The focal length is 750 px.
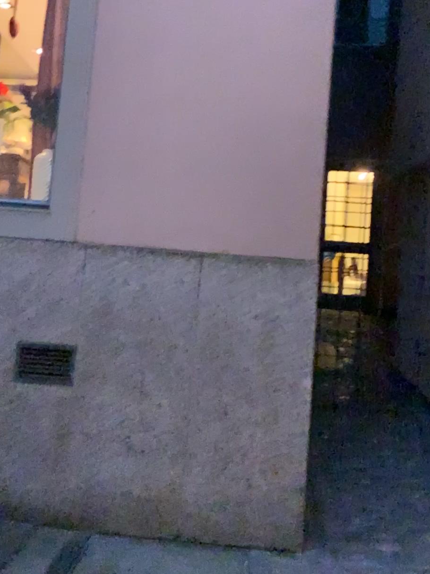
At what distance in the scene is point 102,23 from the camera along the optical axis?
3955mm

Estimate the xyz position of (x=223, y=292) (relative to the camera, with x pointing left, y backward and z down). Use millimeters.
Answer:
(-43, -3856, 30)

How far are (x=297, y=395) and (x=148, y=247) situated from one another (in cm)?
107

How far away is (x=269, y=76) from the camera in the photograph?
3.89m

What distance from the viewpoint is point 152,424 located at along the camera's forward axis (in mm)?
3837

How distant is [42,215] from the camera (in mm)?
3957

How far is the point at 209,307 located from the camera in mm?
3855

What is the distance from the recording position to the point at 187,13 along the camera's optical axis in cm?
393

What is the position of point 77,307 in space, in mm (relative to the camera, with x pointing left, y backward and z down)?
(706, -3895, 102)

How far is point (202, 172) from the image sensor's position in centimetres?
391

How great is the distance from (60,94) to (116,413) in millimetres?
1712

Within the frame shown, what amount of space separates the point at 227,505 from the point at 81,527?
72 centimetres

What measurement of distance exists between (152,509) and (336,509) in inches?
42.1

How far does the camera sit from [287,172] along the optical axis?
3.88 meters

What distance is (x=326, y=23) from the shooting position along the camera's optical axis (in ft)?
12.8

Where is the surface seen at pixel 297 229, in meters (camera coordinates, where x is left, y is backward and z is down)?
(-0.43, -3.87, -0.30)
